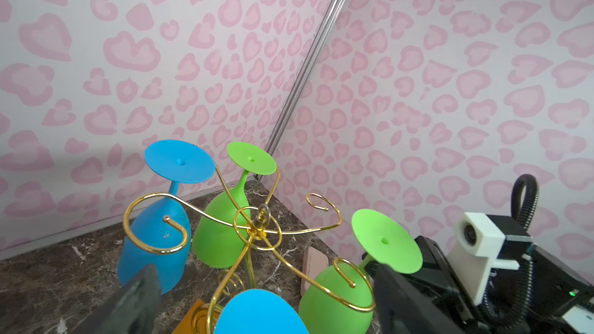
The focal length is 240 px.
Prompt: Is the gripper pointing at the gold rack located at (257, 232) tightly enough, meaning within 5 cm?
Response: No.

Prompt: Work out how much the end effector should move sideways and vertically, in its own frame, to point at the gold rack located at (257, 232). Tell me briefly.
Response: Move 0.4 cm to the left and 10.8 cm down.

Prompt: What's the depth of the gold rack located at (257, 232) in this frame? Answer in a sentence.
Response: The camera is separated from the gold rack located at (257, 232) by 25.6 cm.

